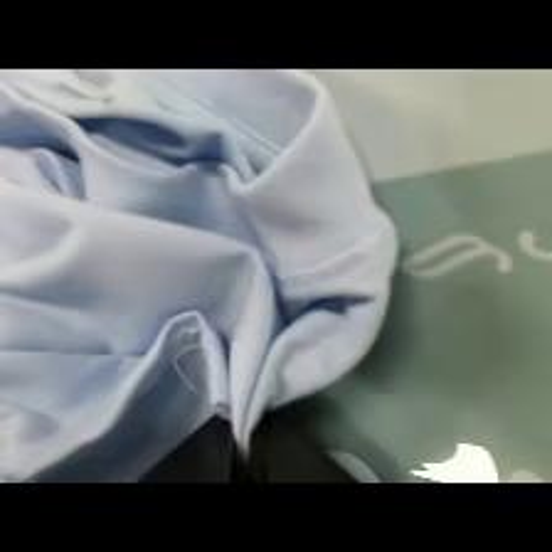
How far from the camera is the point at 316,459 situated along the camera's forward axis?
143 millimetres

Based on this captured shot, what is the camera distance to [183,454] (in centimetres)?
14.6
